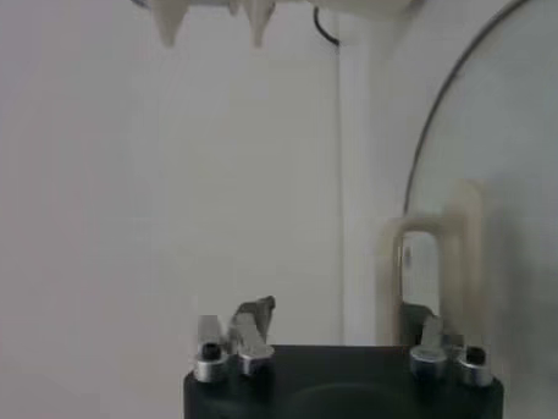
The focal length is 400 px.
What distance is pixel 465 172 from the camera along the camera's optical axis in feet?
0.726

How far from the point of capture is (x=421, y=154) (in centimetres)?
27.7

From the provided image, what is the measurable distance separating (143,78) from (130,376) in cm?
37.4

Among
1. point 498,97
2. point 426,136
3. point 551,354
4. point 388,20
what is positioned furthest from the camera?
point 388,20

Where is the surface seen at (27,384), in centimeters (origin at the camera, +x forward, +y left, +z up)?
(49.1, 29.0, -20.2)

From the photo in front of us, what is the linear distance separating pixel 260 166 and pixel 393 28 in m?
0.257

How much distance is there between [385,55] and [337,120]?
19.6 cm

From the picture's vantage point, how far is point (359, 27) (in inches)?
17.48

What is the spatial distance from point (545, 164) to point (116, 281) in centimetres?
48.0

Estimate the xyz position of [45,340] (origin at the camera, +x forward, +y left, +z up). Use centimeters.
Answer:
(49.7, 27.3, -15.4)

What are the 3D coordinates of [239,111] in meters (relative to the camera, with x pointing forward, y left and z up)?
(0.545, 0.051, 0.131)

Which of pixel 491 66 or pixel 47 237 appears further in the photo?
pixel 47 237

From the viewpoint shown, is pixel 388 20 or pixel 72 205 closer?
pixel 388 20

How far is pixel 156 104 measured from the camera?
538 mm

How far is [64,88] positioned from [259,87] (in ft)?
0.807

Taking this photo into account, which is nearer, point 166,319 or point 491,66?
point 491,66

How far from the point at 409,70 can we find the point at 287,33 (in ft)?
1.015

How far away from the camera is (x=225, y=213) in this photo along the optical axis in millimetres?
530

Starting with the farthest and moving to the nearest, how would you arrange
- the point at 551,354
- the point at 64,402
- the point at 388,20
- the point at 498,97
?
the point at 64,402 → the point at 388,20 → the point at 498,97 → the point at 551,354

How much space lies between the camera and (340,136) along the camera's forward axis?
550 millimetres

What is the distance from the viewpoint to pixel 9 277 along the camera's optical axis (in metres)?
0.502

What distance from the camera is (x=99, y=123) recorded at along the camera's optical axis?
1.737 ft

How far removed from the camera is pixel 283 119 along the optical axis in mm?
549
